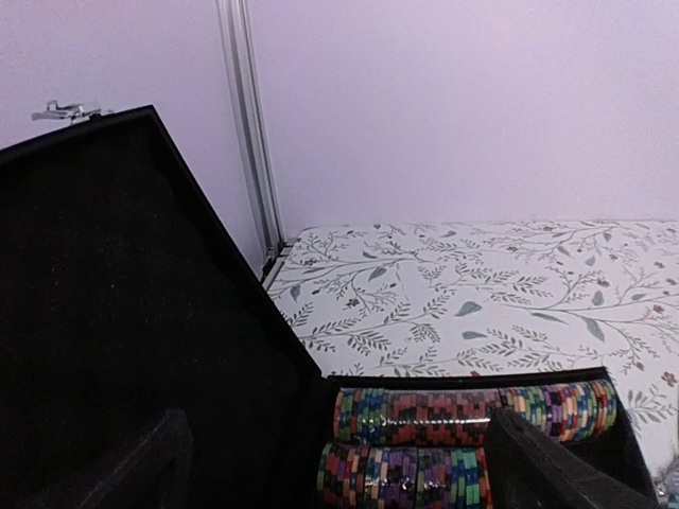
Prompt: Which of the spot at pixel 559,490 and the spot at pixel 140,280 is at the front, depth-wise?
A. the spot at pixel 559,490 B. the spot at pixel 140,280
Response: A

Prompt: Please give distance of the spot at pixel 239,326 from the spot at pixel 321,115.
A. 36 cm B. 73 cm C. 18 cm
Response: A

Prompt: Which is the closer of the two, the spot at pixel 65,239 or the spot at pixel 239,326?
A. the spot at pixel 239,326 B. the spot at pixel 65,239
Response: B

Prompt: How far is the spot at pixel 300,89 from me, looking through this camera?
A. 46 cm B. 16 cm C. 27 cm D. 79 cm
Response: A

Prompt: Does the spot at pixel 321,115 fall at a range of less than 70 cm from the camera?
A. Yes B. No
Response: A

